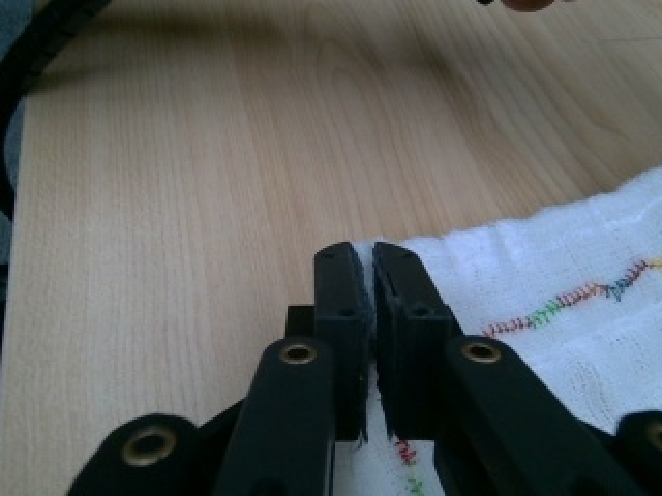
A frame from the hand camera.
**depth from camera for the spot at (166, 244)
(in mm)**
150 mm

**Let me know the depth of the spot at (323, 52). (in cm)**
21.1 cm

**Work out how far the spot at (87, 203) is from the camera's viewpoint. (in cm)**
15.3 cm

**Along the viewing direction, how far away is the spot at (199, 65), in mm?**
194 mm

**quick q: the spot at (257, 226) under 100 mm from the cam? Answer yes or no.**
No

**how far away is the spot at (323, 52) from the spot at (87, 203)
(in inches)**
4.9 in

